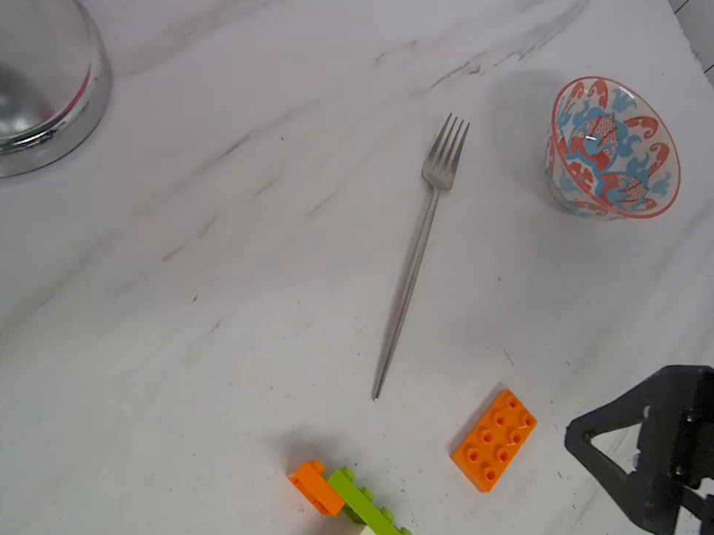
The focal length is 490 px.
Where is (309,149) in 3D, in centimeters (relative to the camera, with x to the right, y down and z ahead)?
(-3.5, -8.1, 37.9)

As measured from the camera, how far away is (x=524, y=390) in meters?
0.358

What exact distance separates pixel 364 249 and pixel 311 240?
0.039 metres

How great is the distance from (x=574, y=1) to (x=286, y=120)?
0.352 m

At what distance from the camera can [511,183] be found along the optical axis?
42.7cm

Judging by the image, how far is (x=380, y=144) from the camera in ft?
1.314

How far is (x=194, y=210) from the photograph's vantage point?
0.333 metres

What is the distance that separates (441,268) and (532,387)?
10.6 cm

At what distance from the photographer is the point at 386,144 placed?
0.403 meters

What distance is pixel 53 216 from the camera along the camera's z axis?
0.999ft

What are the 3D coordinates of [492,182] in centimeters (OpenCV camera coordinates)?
(11.3, -6.4, 42.1)

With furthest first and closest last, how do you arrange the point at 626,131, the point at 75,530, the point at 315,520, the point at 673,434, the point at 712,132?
the point at 712,132
the point at 626,131
the point at 315,520
the point at 75,530
the point at 673,434

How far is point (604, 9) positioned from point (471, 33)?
0.180m

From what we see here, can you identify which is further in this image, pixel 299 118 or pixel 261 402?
pixel 299 118

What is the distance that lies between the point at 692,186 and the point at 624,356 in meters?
0.203

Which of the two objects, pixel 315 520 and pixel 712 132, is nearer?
pixel 315 520

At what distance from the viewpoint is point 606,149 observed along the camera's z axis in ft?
1.418

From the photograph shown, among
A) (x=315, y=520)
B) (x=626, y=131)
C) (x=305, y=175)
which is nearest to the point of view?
(x=315, y=520)

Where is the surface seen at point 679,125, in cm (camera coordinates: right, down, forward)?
(32.6, -13.3, 52.2)

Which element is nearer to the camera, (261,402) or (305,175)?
(261,402)

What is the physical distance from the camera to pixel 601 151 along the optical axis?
17.02 inches

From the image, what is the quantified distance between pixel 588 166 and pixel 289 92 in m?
0.253

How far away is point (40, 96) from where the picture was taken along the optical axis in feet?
1.016
